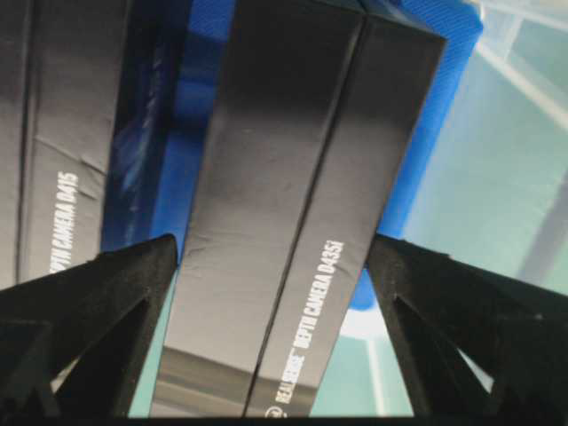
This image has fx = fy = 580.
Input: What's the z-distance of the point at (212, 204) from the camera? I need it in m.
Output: 0.162
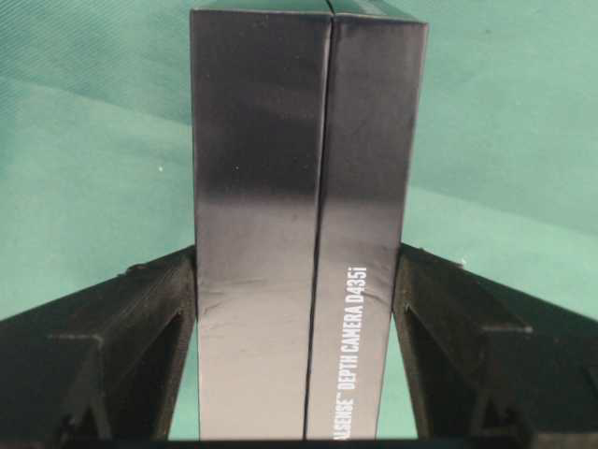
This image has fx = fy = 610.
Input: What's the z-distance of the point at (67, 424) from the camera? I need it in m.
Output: 0.082
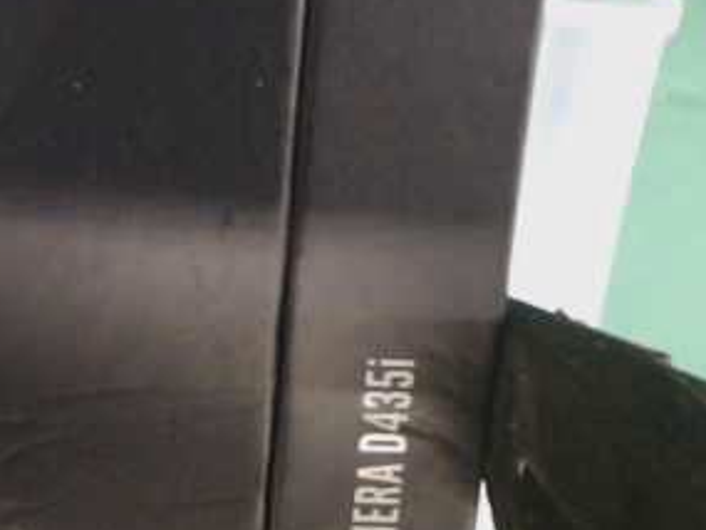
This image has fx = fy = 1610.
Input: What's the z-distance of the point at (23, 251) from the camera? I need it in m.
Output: 0.142
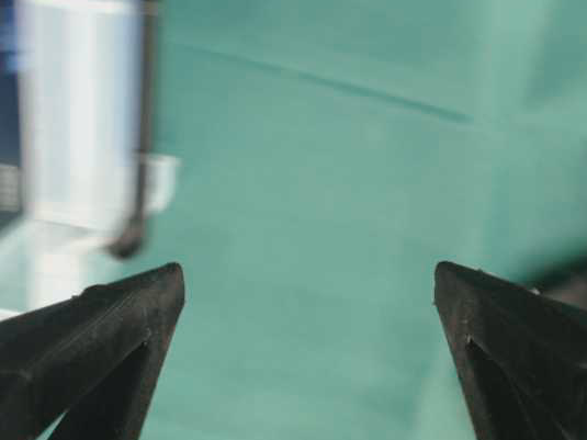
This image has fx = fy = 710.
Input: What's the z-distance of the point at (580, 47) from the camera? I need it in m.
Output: 0.346
